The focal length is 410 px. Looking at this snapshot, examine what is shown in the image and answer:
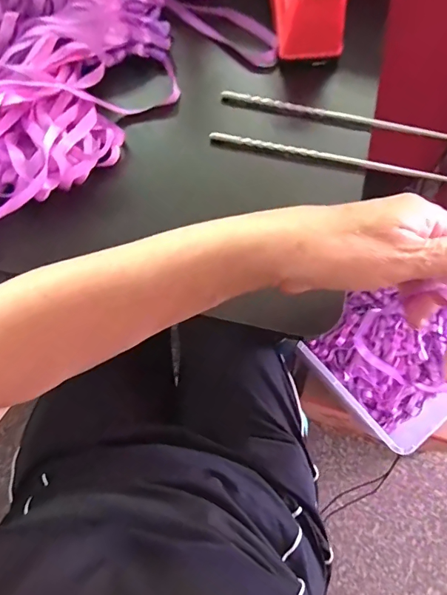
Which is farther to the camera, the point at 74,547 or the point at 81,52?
the point at 81,52

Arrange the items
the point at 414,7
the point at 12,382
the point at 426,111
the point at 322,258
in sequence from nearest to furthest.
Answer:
the point at 322,258 < the point at 12,382 < the point at 414,7 < the point at 426,111

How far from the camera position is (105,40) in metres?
0.412

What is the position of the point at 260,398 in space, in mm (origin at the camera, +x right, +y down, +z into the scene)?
(50, 136, 541)

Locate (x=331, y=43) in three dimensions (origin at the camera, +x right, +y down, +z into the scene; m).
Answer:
(0.104, -0.244, 0.407)

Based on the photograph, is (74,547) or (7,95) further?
(7,95)

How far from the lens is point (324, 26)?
0.394 m

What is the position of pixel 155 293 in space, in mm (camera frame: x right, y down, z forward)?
(-38, -2, 232)

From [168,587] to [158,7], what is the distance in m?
0.499

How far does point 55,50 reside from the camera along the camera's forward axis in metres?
0.389

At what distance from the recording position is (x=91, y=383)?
1.710 ft

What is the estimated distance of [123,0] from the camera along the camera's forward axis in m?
0.419

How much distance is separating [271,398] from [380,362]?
0.505ft

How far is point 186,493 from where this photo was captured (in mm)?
389

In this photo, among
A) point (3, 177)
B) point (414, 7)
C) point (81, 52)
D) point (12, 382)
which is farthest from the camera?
point (414, 7)

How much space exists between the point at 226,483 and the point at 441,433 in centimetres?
56.0

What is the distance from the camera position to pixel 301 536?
15.73 inches

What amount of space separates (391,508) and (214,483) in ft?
2.488

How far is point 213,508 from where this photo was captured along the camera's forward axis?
1.232ft

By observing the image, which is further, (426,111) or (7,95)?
(426,111)

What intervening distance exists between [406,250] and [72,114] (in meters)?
0.320

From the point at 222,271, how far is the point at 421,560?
1.047 meters

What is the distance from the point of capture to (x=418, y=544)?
93.3 centimetres
